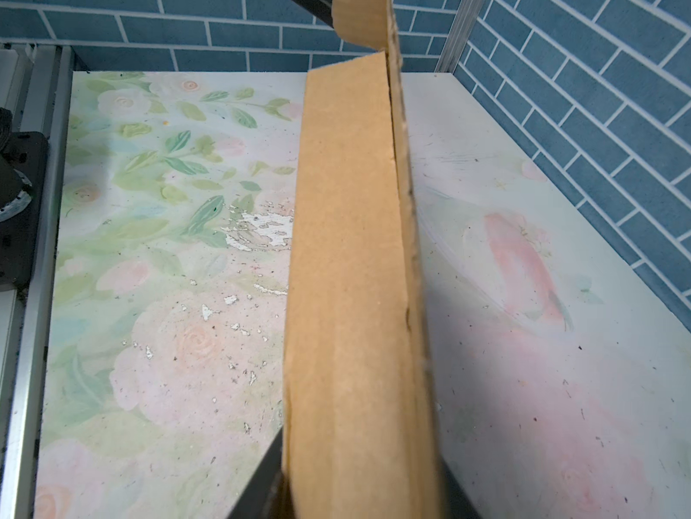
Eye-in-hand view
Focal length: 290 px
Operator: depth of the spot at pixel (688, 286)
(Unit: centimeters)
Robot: 41.1 cm.
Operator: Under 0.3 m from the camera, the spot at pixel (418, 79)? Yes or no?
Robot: No.
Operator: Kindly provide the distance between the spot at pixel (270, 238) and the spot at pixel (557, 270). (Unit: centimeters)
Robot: 39.4 cm.
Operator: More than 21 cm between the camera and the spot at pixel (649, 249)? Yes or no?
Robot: Yes.
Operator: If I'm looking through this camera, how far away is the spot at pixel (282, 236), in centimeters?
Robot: 35.0 cm.
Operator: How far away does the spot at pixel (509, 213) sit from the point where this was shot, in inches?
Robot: 18.0 in.
